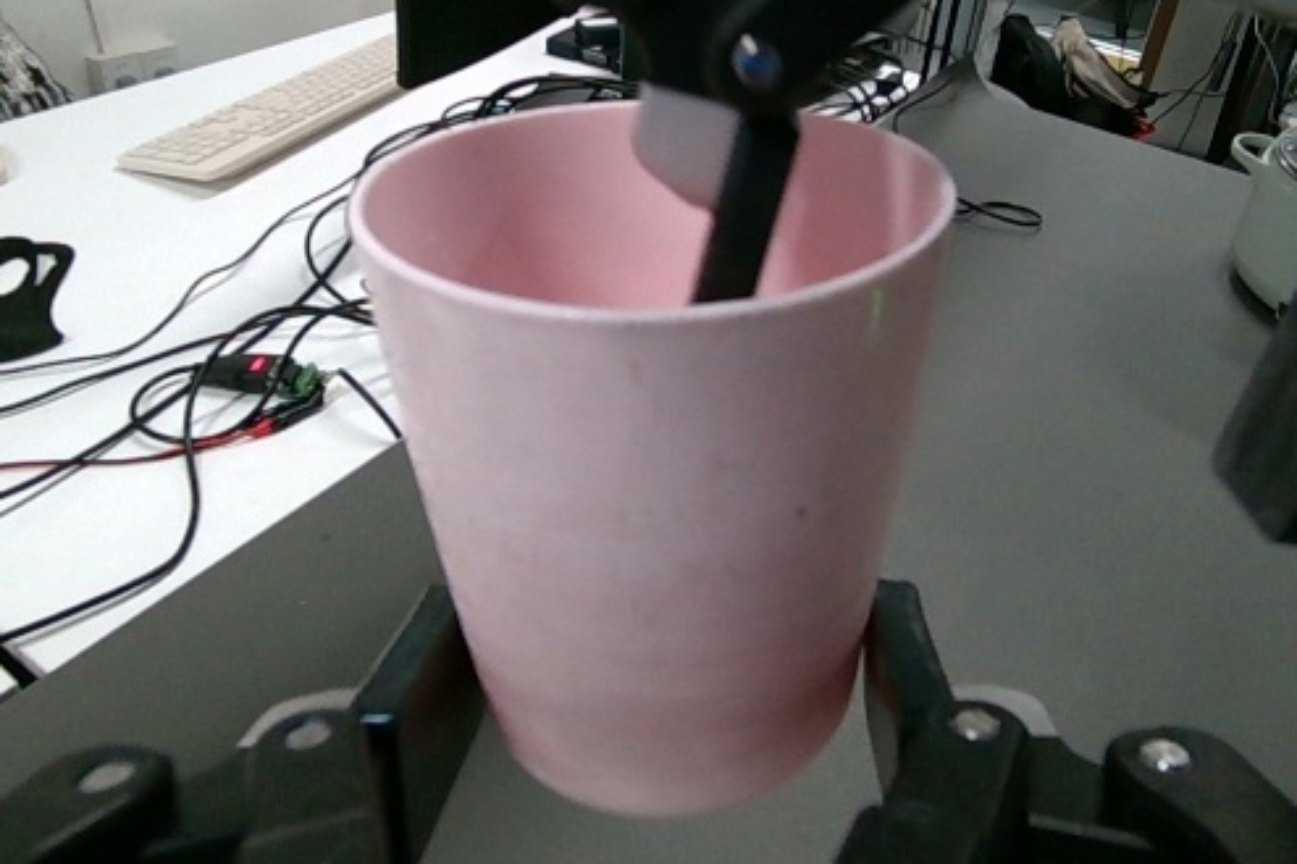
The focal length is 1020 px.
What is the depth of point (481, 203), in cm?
13.7
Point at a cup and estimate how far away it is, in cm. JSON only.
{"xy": [668, 492], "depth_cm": 9.9}
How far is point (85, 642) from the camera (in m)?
0.560
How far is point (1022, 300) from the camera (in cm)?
92.8
